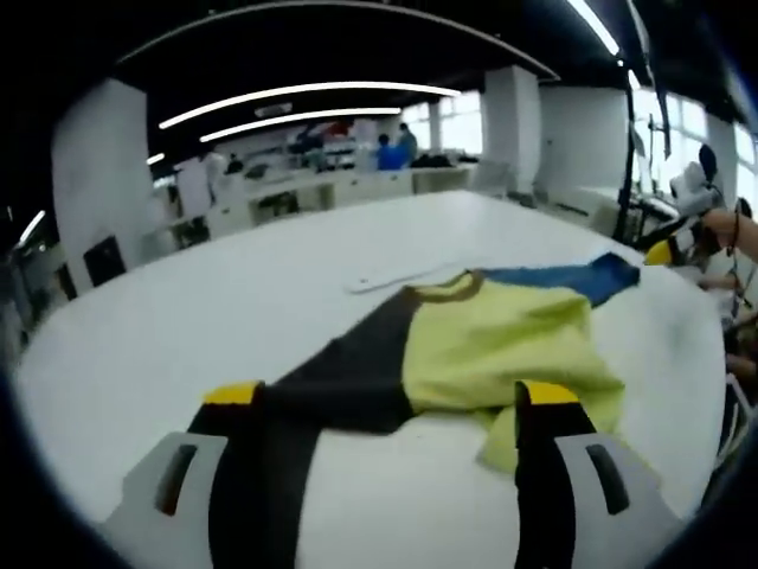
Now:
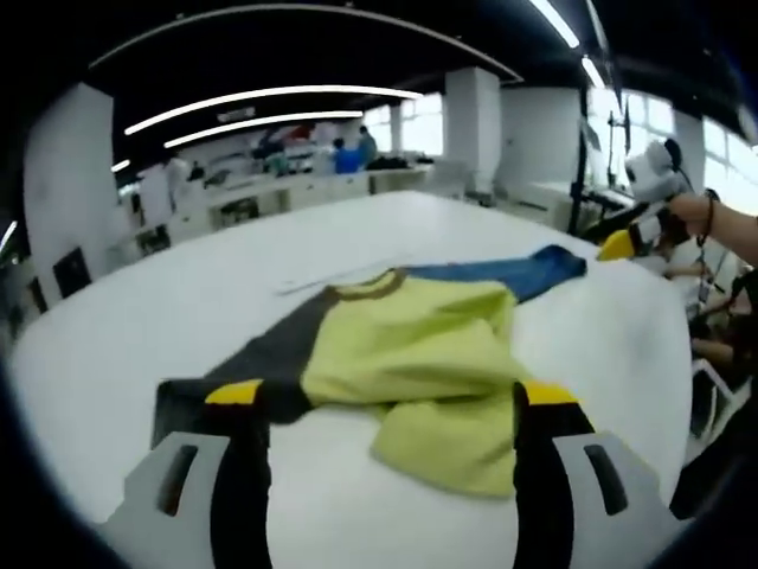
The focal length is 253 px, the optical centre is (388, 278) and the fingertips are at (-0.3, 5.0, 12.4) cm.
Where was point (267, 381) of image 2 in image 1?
[357, 385]
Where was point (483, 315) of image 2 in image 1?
[564, 321]
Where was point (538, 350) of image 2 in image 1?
[617, 357]
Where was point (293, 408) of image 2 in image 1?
[393, 415]
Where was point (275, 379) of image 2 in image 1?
[368, 384]
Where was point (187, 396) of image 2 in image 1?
[273, 401]
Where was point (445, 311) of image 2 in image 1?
[531, 316]
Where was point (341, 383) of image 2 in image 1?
[441, 388]
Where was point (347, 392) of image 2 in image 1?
[449, 398]
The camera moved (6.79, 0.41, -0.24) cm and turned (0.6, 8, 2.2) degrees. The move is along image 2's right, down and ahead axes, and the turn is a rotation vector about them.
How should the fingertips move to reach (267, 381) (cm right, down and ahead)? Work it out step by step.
Same point in image 1: (357, 385)
Lens distortion: too large to triangulate
Depth ≈ 21.3 cm
Right of the camera ≈ -11.9 cm
Down from the camera ≈ 10.1 cm
Offset = (right, down, depth) - fingertips = (-11.9, 10.1, 21.3) - (-0.3, 5.0, 12.4) = (-11.6, 5.1, 8.9) cm
Would the fingertips close on that exact spot? no
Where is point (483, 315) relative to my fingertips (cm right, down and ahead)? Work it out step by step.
Same point in image 1: (564, 321)
Lens distortion: too large to triangulate
Depth ≈ 27.9 cm
Right of the camera ≈ 11.2 cm
Down from the camera ≈ 4.4 cm
Offset = (right, down, depth) - fingertips = (11.2, 4.4, 27.9) - (-0.3, 5.0, 12.4) = (11.5, -0.6, 15.5) cm
Would the fingertips close on that exact spot? no
